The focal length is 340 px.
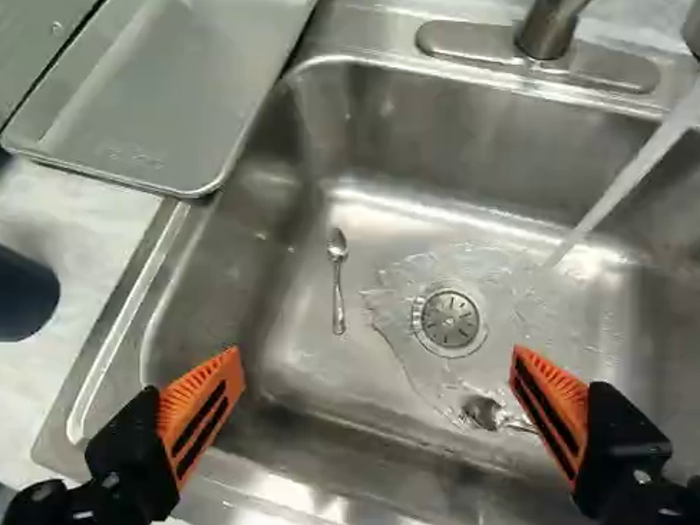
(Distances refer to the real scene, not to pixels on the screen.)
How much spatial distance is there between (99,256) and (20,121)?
0.555 ft

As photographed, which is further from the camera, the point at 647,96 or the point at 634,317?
the point at 634,317

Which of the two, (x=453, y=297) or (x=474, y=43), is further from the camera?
(x=453, y=297)

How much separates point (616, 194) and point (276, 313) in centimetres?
38.8

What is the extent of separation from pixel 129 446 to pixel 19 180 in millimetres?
349

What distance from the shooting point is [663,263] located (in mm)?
381

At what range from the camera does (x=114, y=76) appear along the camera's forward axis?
377mm

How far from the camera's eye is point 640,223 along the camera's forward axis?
38.9 cm

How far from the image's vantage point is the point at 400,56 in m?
0.352

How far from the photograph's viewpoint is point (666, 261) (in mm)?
377

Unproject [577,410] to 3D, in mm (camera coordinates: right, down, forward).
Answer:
(85, 56, 117)

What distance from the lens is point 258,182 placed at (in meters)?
0.351

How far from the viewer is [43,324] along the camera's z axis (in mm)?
278

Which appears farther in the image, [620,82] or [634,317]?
[634,317]

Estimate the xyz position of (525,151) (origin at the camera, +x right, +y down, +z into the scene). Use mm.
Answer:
(201, -126, 377)

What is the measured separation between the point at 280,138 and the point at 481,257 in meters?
0.305

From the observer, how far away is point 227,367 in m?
0.168
